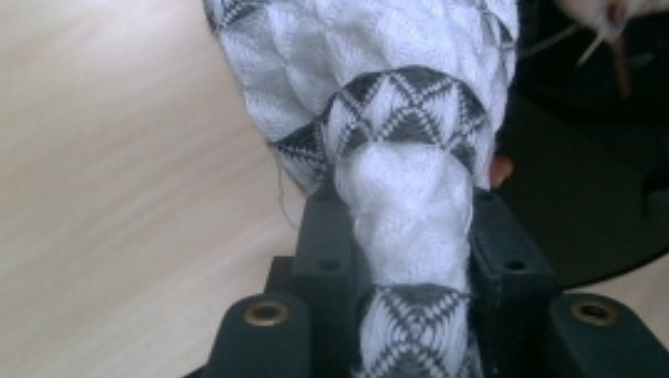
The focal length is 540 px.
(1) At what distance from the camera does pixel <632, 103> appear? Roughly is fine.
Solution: It's 20cm away.
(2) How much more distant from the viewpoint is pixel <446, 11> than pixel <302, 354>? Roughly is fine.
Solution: Looks like 3cm.
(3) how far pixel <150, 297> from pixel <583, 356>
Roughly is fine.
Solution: It comes to 23cm.
